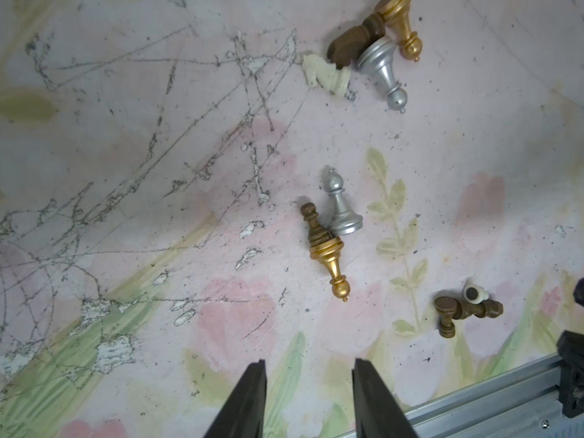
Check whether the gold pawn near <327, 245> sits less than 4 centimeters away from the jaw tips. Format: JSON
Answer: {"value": false}
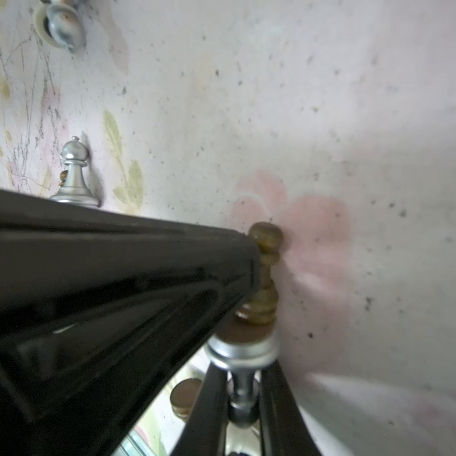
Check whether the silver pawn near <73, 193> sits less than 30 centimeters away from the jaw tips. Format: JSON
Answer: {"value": true}
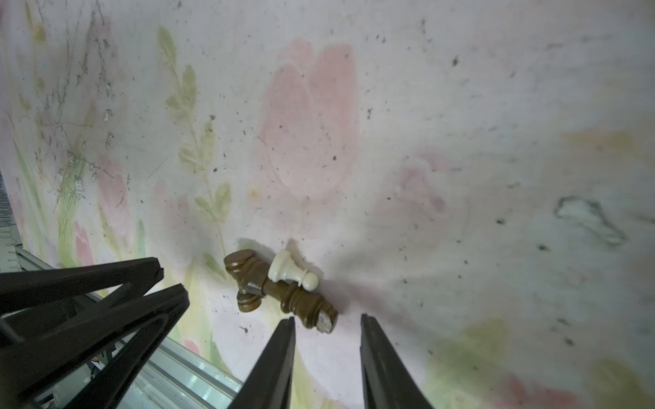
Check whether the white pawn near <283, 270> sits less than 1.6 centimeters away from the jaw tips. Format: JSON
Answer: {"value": false}
